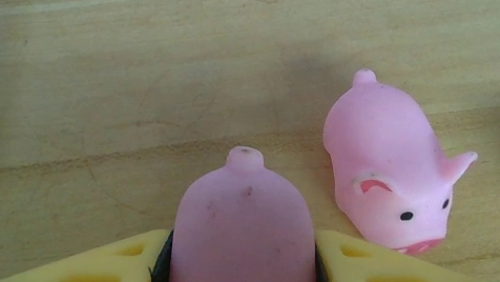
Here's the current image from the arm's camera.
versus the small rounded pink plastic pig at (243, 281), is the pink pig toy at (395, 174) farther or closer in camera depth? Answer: farther
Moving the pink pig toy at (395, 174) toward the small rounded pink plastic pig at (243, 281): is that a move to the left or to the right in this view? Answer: left
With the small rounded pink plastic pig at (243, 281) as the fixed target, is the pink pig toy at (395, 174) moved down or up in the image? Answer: down
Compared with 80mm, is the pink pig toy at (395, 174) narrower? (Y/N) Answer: Y
